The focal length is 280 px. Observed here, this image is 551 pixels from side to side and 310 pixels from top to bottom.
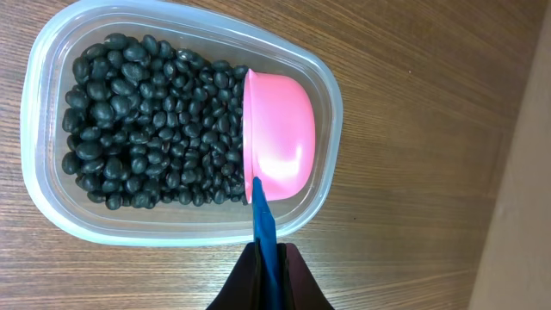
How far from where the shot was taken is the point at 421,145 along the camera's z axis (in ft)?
1.092

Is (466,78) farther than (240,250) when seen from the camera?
Yes

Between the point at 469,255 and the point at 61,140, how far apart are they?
0.529 meters

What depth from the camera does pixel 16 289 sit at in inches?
7.11

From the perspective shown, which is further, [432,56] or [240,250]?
[432,56]

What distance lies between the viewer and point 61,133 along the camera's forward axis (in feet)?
0.418

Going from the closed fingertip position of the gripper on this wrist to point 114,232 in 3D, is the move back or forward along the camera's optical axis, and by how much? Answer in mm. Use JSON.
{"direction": "forward", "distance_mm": 37}

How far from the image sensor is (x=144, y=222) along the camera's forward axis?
0.146 metres

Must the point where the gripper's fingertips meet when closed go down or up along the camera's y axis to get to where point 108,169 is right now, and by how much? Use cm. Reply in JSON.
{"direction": "up", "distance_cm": 2.7}

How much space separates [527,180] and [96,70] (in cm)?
56.9

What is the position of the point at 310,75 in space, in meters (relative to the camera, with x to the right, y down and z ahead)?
(0.023, -0.048, 0.171)

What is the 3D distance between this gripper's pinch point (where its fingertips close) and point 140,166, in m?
0.097

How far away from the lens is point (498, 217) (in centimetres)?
44.4

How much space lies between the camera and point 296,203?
0.184 m

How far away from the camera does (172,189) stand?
17.5cm

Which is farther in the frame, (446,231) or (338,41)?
(446,231)

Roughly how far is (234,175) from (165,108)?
0.063 meters

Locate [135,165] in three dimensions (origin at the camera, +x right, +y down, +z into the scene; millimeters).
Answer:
(-75, 6, 152)

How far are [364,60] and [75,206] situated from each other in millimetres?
261

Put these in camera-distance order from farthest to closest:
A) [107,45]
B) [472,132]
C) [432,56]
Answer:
1. [472,132]
2. [432,56]
3. [107,45]

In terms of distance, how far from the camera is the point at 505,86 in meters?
0.395

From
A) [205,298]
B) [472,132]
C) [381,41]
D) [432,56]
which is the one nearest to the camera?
[205,298]

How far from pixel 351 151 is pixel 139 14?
8.78 inches

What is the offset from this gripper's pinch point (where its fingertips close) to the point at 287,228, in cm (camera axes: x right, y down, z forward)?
(1.0, 1.2, 8.2)

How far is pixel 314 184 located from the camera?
18.5 centimetres

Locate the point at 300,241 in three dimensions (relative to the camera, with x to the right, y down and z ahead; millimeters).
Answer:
(27, 86, 276)

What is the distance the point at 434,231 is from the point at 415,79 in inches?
8.15
